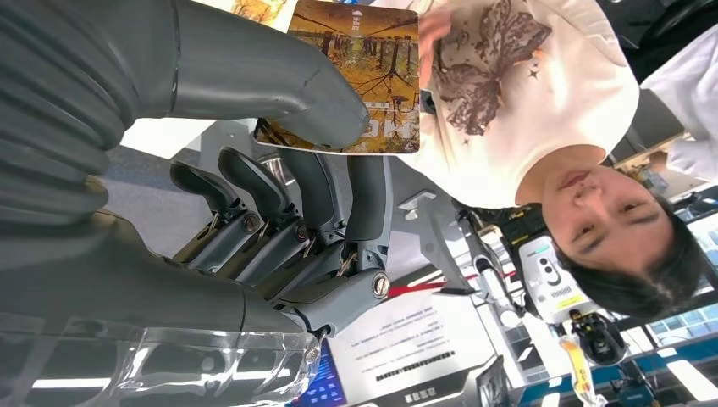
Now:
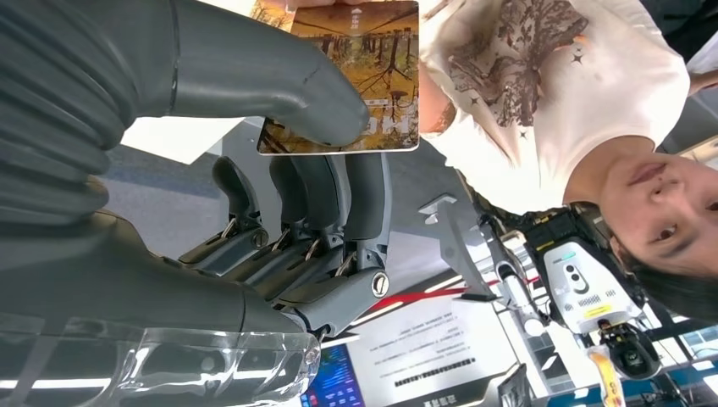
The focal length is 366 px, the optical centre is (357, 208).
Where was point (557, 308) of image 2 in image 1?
[531, 299]
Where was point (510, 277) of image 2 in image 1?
[486, 270]
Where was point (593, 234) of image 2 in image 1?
hidden
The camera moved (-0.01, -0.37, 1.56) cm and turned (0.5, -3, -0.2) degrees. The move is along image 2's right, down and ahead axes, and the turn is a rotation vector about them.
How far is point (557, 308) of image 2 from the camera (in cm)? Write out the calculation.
Same point in image 1: (531, 299)
Lens distortion: small
Without the rotation = (531, 299) rotated by (-0.5, 3, 0.2) degrees = (555, 306)
Parallax in x = 555 - 557 = -2 px, too small to triangulate
Depth by eye ≈ 173.8 cm
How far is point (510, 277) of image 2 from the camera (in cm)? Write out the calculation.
Same point in image 1: (486, 270)
Lens distortion: small
Without the rotation = (486, 270) rotated by (-0.5, 3, 0.2) degrees = (508, 275)
Parallax in x = 508 - 510 = -2 px, too small to triangulate
Depth by eye ≈ 188.9 cm
